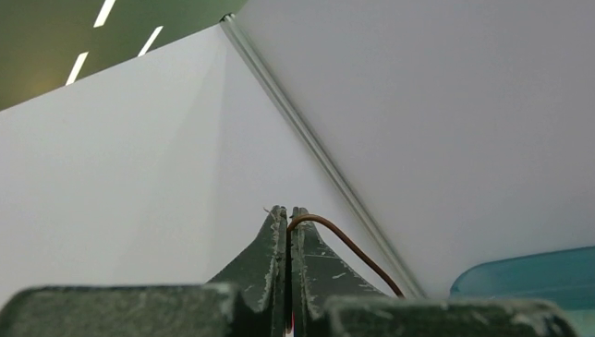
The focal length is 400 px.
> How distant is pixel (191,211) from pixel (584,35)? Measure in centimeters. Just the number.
75.7
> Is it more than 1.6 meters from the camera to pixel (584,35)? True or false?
false
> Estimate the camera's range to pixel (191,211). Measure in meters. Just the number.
0.783
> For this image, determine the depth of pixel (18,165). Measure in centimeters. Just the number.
61.6
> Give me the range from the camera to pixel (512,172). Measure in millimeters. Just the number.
832
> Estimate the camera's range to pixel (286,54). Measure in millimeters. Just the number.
981
